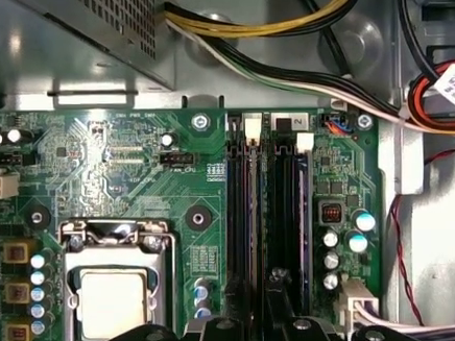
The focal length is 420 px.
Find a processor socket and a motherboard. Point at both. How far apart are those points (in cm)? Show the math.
Processor socket: pixel (111, 301), depth ≈ 18.2 cm
Motherboard: pixel (106, 162), depth ≈ 18.9 cm
Gap across the image ≈ 6.2 cm
Depth gap = 18.9 − 18.2 = 0.7 cm
Straight-line distance = √(gap across the image² + depth gap²) = √(6.2² + 0.7²) = 6.2 cm
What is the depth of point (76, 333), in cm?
18.4
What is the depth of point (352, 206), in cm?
18.0
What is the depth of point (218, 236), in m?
0.185
